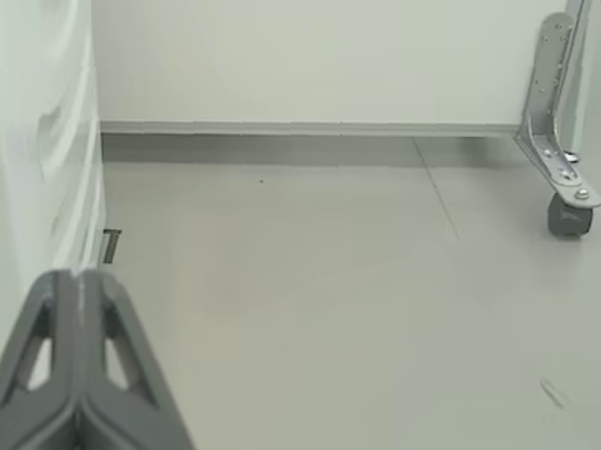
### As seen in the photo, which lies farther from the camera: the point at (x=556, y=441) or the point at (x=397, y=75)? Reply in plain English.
Comparing how far the point at (x=556, y=441) and the point at (x=397, y=75) are from the camera, the farther is the point at (x=397, y=75).

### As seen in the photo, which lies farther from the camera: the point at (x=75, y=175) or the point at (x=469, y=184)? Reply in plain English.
Comparing how far the point at (x=75, y=175) and the point at (x=469, y=184) are from the camera, the farther is the point at (x=469, y=184).

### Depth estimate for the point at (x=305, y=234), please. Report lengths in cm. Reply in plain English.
The point at (x=305, y=234) has a depth from the camera of 106 centimetres.

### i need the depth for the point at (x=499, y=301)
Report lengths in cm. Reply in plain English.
In camera coordinates, the point at (x=499, y=301) has a depth of 97 centimetres.

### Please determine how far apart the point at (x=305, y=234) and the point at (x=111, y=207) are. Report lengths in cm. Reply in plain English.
The segment joining the point at (x=305, y=234) and the point at (x=111, y=207) has a length of 27 centimetres.

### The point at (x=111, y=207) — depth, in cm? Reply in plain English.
Along the camera's viewing axis, the point at (x=111, y=207) is 108 centimetres out.

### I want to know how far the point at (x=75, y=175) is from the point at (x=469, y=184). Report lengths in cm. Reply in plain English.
The distance of the point at (x=75, y=175) from the point at (x=469, y=184) is about 67 centimetres.

